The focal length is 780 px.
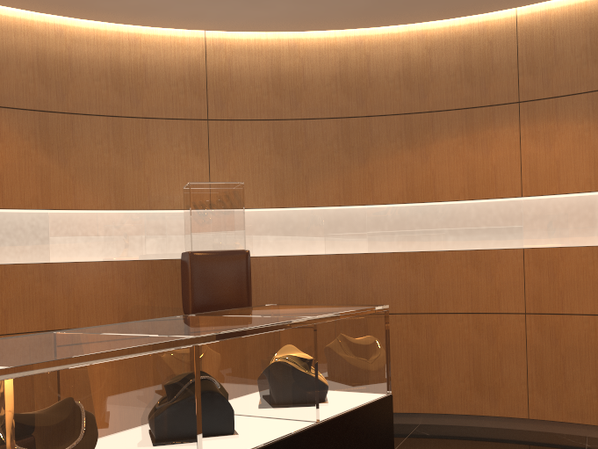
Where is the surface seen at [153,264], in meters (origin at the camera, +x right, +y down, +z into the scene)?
(-1.18, 0.32, 6.36)

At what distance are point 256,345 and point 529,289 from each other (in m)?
4.11

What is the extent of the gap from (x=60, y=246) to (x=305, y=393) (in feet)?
12.7

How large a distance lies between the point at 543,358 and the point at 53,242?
153 inches

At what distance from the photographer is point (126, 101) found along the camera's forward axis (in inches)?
250

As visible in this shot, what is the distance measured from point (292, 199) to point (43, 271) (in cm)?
207

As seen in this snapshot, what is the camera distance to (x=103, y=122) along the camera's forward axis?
20.5 ft

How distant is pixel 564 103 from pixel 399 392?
266cm

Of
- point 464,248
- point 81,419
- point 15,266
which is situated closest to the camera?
point 81,419

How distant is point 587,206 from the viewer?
5779 mm

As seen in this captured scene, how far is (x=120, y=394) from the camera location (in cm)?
191

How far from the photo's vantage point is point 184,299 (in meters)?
5.76

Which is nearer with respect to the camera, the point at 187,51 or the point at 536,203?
the point at 536,203

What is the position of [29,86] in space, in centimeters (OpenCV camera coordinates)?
(-202, -103, 597)

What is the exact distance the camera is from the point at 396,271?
21.3 feet

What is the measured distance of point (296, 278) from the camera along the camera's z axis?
6.58 metres

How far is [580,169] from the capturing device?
5813 millimetres

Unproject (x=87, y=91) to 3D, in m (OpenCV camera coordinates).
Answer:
(-1.65, -1.03, 6.21)

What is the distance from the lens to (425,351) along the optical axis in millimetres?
6391

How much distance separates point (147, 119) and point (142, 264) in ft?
3.84

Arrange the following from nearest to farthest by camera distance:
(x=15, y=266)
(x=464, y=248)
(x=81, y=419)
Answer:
1. (x=81, y=419)
2. (x=15, y=266)
3. (x=464, y=248)

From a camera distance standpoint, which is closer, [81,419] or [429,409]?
[81,419]

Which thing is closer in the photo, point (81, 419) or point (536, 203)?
point (81, 419)
